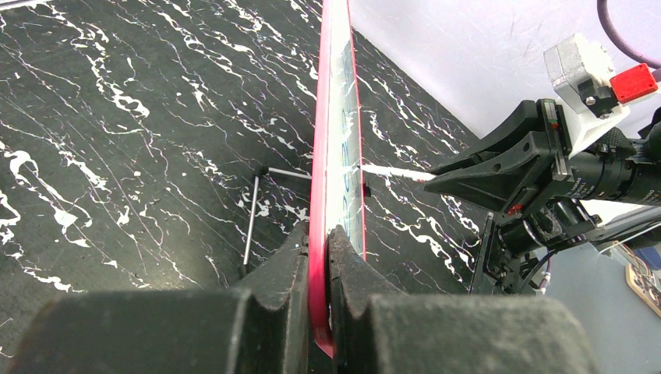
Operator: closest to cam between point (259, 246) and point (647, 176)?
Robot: point (647, 176)
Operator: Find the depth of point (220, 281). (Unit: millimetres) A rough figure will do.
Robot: 352 mm
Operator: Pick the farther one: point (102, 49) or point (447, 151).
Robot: point (447, 151)
